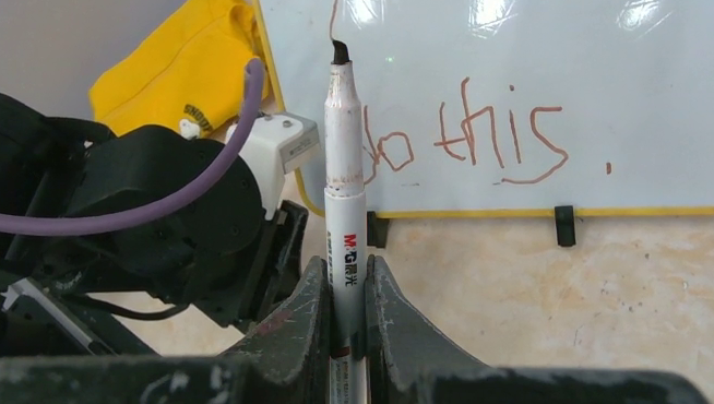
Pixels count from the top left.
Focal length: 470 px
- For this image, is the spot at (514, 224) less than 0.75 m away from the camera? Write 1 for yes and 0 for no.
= 1
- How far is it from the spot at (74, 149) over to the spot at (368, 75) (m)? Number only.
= 0.210
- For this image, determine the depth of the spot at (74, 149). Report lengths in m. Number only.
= 0.225
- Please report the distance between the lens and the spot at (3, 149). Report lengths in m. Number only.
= 0.197
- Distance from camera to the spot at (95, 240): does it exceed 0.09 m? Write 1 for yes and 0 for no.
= 1
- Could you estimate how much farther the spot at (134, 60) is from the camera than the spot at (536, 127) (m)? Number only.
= 0.352
